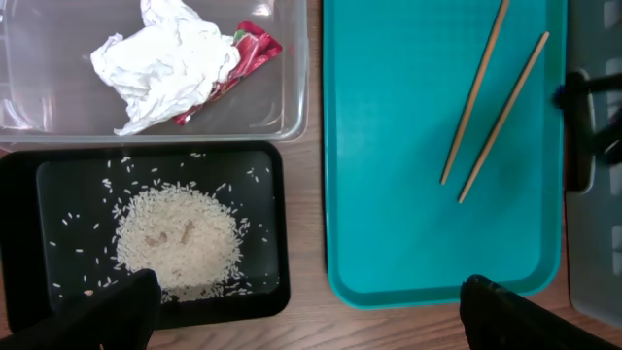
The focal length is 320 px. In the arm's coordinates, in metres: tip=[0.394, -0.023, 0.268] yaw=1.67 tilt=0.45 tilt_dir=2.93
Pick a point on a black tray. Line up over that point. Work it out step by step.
Black tray: at (23, 194)
Where the gripper would land: (277, 198)
Gap right in the image ~ -0.258 m
Gap up in the image ~ 0.006 m
Image right, in the arm's axes = (cos(yaw), sin(yaw)) = (cos(1.67), sin(1.67)) = (-0.099, 0.995)
Image up, in the arm's axes = (-sin(yaw), cos(yaw)) = (-0.995, -0.099)
Move = gap right * image right + gap up * image up = -0.258 * (-0.099, 0.995) + 0.006 * (-0.995, -0.099) = (0.020, -0.257) m
Goal = tip + move = (0.394, -0.023) + (0.020, -0.257) = (0.414, -0.280) m
Distance to move = sqrt(0.020**2 + (-0.257)**2) = 0.258 m
Lined up already (within 0.02 m)? 0.258 >= 0.02, so no
